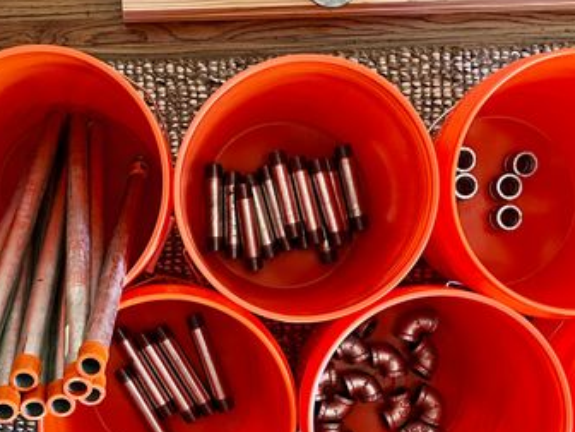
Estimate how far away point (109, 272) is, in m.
1.002
